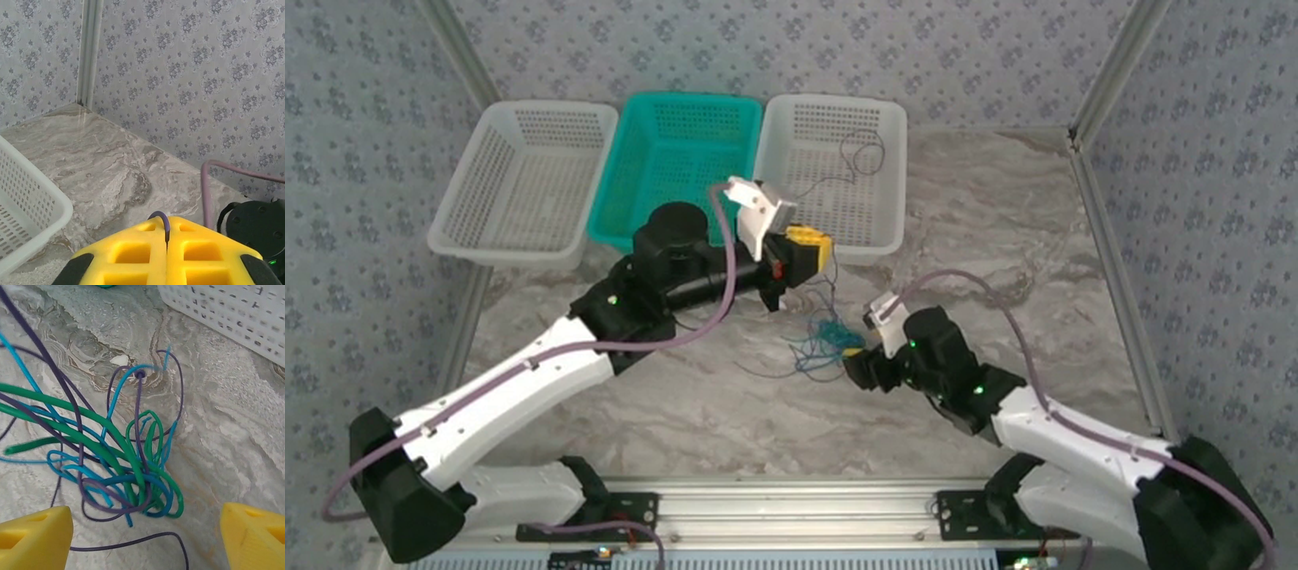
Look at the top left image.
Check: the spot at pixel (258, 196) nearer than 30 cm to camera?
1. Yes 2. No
2

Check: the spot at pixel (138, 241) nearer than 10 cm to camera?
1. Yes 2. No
1

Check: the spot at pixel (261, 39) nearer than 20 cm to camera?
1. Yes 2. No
2

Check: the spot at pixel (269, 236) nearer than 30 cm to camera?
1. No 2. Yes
2

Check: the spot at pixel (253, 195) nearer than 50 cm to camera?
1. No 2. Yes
1

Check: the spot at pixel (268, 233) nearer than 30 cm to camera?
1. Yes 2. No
1

